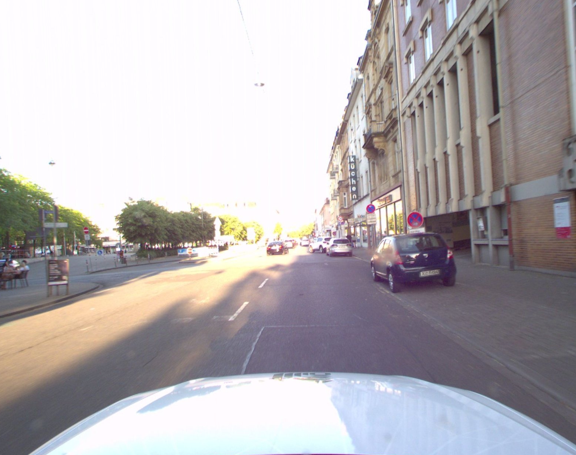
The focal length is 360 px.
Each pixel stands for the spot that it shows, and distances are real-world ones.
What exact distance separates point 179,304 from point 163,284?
20.1 feet

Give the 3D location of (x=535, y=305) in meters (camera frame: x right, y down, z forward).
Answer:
(4.56, 1.42, 6.43)

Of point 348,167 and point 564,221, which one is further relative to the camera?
point 348,167

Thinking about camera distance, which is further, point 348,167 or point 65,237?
point 65,237

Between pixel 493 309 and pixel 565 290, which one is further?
pixel 565 290

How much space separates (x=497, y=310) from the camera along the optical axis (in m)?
6.40

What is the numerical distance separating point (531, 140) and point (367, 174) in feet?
83.3

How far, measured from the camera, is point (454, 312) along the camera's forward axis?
6.64 m

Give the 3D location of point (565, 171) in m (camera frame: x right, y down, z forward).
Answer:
(6.51, -1.28, 8.23)

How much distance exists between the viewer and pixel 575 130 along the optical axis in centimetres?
835

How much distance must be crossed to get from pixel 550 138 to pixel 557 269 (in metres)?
3.30

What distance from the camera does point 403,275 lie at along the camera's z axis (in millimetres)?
9114

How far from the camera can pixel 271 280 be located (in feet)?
43.0

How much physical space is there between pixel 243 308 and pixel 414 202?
15.3 metres

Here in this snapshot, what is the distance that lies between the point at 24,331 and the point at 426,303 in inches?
330

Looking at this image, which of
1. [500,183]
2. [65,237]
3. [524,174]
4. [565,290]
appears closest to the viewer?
[565,290]

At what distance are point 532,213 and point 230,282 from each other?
32.5ft

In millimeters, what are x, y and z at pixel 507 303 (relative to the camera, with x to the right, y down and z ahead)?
(4240, 1459, 6753)

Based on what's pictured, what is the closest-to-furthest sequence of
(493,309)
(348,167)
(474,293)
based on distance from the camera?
(493,309), (474,293), (348,167)

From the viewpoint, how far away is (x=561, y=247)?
8767 mm

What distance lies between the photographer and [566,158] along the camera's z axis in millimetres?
8164

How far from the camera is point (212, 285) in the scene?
12.8 meters

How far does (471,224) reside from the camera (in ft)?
44.4
